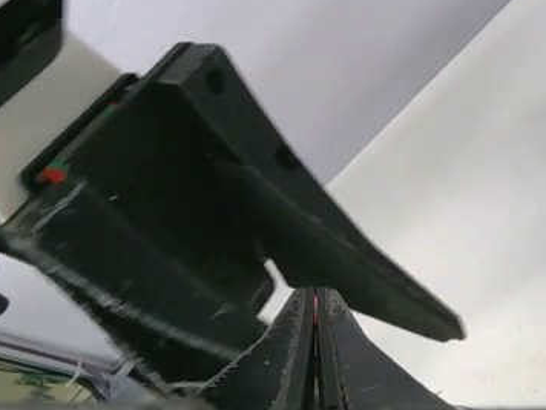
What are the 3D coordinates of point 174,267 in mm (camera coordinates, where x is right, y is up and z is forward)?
(-28, -18, 177)

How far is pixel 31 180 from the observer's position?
175mm

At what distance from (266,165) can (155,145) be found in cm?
3.5

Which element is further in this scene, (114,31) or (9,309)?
(9,309)

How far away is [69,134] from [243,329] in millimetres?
76

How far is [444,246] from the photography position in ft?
1.699

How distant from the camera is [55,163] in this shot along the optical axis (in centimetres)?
17.6

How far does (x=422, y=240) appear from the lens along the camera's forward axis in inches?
21.32

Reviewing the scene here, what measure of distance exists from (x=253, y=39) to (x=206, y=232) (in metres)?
0.443

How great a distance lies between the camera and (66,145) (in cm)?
18.1

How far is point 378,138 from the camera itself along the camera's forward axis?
657 mm

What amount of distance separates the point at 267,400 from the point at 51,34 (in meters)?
0.128

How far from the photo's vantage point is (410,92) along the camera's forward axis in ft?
2.259

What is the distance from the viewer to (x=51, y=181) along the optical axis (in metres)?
0.173

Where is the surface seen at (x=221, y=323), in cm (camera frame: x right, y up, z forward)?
(-1.5, -3.4, 17.3)

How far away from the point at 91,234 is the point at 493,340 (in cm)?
36.3

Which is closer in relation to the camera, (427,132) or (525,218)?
(525,218)

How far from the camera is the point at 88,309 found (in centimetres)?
17.7

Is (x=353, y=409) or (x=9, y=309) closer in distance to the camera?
(x=353, y=409)

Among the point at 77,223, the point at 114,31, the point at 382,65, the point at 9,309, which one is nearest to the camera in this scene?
the point at 77,223

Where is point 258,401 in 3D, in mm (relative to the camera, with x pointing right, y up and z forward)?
(-2, -26, 78)

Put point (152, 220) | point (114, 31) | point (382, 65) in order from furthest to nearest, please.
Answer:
point (382, 65) → point (114, 31) → point (152, 220)

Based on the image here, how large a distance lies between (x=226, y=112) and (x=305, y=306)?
82mm
